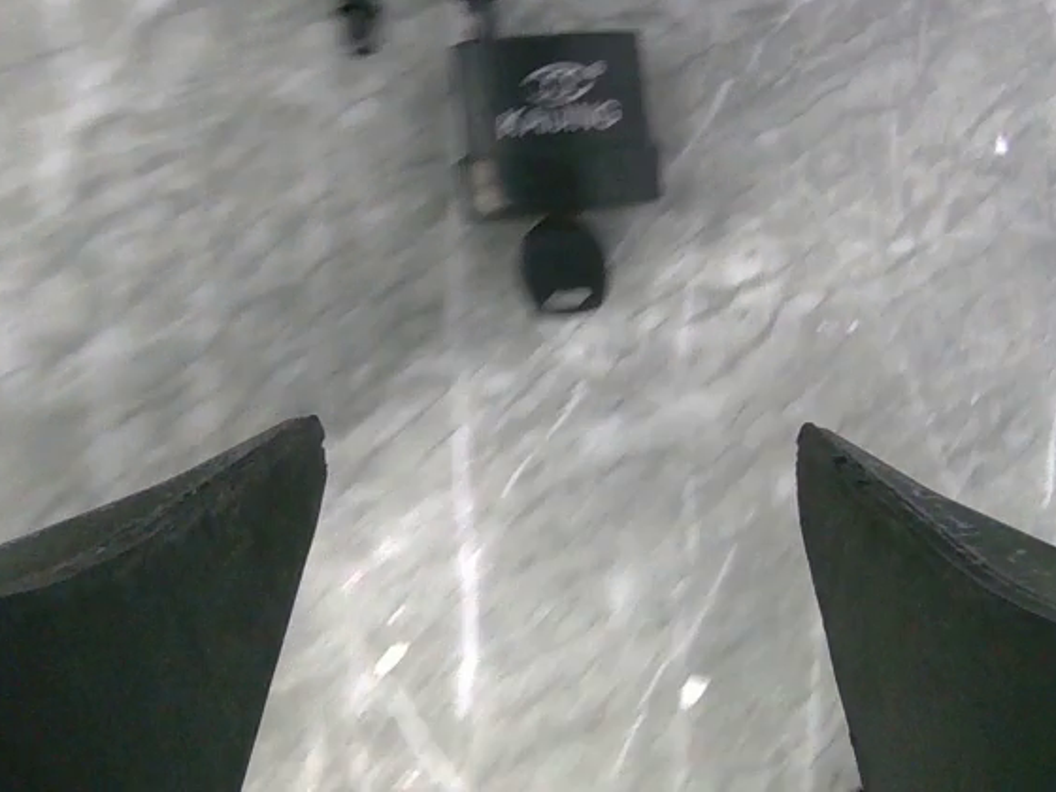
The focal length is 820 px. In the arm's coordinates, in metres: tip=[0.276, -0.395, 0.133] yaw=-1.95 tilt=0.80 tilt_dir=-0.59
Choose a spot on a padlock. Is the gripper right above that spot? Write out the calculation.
Padlock: at (557, 161)
Where the gripper would land: (498, 361)
Gap right in the picture ≈ 0.013 m
Gap up in the picture ≈ 0.059 m
Picture right, in the arm's axes = (cos(yaw), sin(yaw)) = (cos(-1.95), sin(-1.95)) = (-0.370, -0.929)
Picture up, in the arm's axes = (-sin(yaw), cos(yaw)) = (0.929, -0.370)
Move = gap right × picture right + gap up × picture up = 0.013 × (-0.370, -0.929) + 0.059 × (0.929, -0.370) = (0.050, -0.034) m
New position = tip + move = (0.276, -0.395) + (0.050, -0.034) = (0.326, -0.429) m
Length of the move = √(0.050² + (-0.034)²) = 0.060 m
Lined up (within 0.02 m)? 0.060 ≥ 0.02, so no
